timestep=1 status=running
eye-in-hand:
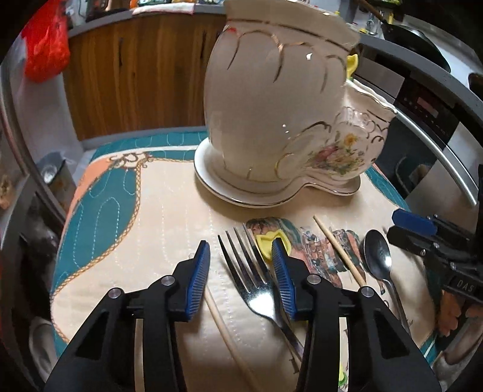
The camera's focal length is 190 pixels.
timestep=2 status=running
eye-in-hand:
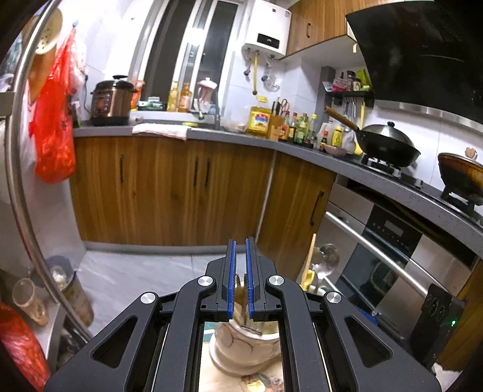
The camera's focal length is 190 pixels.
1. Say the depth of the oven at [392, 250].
About 389 millimetres.
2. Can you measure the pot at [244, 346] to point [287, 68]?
Roughly 1799 millimetres.
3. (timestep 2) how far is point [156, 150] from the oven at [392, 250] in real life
Estimated: 1049 millimetres.
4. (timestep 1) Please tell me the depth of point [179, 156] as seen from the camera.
Approximately 184 millimetres.
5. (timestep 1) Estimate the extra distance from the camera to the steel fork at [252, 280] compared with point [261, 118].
Looks like 29 millimetres.
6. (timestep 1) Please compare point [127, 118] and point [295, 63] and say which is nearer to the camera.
point [295, 63]
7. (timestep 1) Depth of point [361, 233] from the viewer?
Maybe 165 millimetres.
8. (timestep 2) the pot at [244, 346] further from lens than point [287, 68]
no
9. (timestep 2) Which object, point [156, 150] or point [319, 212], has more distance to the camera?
The more distant is point [156, 150].
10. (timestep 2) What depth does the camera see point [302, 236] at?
Point [302, 236] sits about 809 millimetres away.
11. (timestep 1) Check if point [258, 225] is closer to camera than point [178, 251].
no
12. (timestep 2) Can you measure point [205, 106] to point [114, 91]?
Best guess: 681 millimetres.
